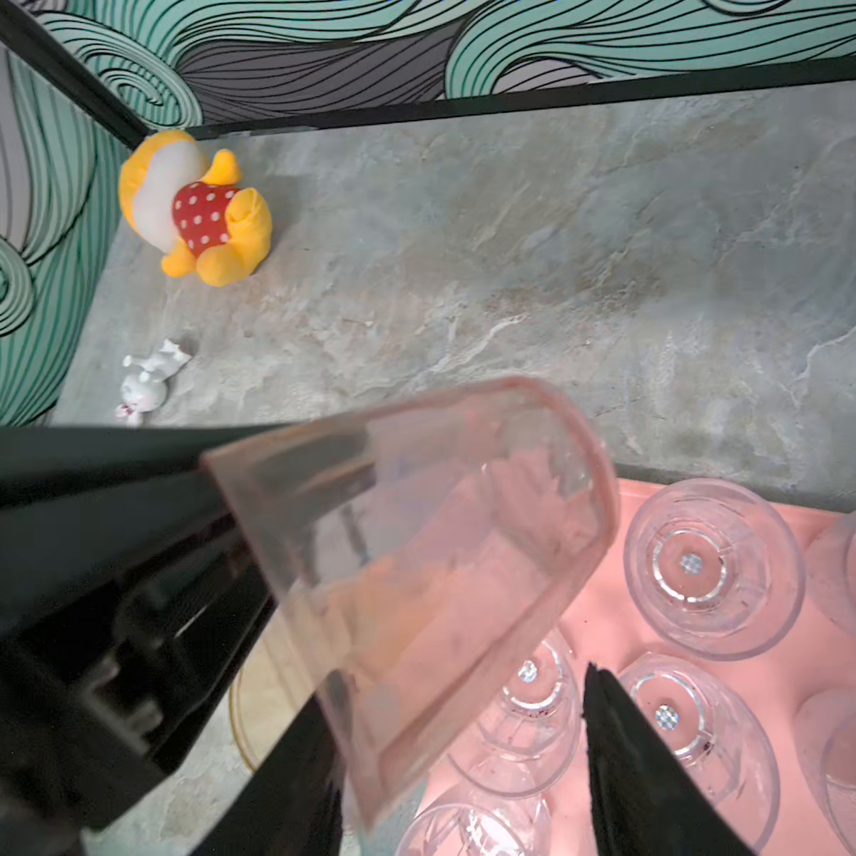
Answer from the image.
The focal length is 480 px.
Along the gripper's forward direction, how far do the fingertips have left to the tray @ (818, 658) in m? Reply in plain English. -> Depth-wise, along the approach, the tray lies in front of the fingers by 0.140 m.
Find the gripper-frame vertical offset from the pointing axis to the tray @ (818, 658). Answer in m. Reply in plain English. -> The TCP, moving up or down in gripper coordinates to center on the tray @ (818, 658), needs to go 0.168 m down.
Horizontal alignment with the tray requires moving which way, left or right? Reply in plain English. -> In the photo, the tray is found to the right of the gripper.
